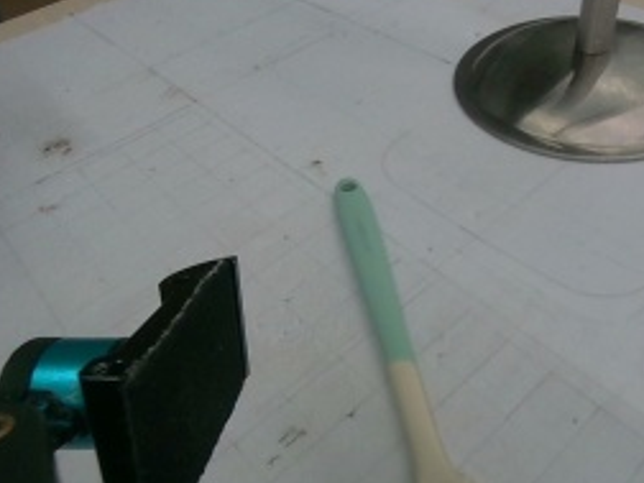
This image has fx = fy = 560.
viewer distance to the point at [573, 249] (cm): 21.8
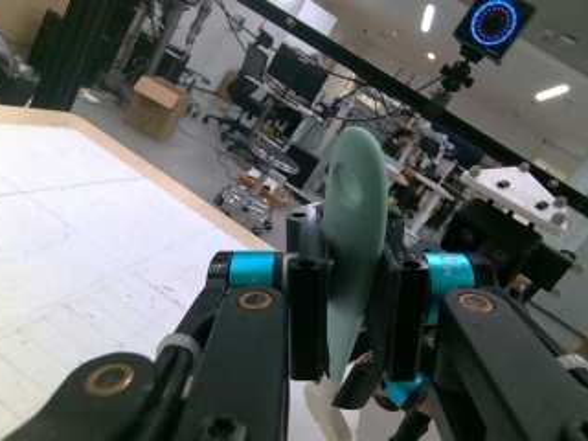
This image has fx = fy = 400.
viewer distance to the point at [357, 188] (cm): 8.5
